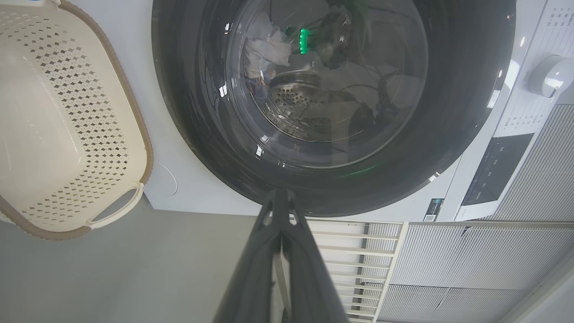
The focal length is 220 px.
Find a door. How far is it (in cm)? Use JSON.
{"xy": [458, 89], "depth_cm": 27.1}
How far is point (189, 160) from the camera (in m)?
0.44
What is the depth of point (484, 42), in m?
0.23
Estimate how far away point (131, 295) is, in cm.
49.1
